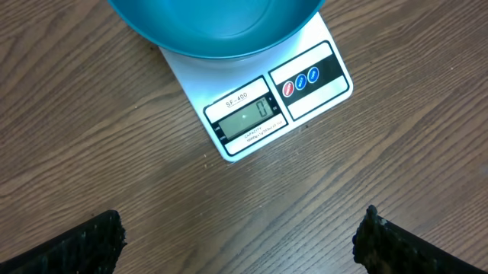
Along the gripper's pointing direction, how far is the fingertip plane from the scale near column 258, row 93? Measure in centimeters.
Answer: 16.4 cm
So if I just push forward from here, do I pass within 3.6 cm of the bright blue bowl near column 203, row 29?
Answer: no
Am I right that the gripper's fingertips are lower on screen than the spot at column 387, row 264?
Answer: no
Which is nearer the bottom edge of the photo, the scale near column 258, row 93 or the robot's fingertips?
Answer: the robot's fingertips
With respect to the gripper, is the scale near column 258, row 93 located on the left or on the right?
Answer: right
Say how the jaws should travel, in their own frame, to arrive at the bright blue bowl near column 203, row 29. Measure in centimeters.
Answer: left by 3.6 cm, up by 6.2 cm, forward by 17.0 cm
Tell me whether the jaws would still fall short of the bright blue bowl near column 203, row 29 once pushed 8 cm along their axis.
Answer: yes
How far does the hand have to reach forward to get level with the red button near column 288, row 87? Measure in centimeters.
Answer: 17.0 cm
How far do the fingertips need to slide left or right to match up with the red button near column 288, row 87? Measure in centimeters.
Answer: right by 4.3 cm
